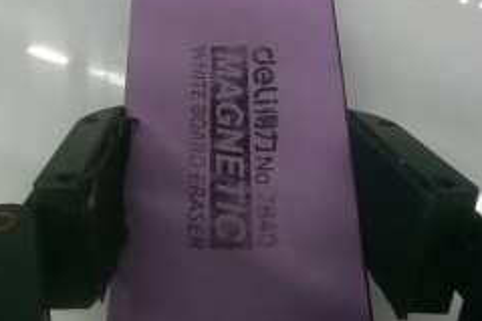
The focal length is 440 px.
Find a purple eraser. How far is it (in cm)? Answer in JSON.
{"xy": [238, 289], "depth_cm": 7.6}
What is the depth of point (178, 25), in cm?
9.4
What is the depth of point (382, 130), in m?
0.08
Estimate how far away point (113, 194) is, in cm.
7.9
